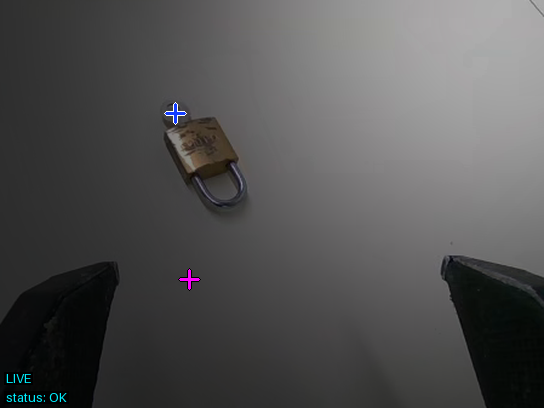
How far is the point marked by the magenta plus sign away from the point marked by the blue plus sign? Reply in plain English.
roughly 75 mm
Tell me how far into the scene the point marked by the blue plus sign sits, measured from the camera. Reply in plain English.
Looks like 203 mm.
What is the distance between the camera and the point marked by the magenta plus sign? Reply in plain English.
Estimated at 170 mm.
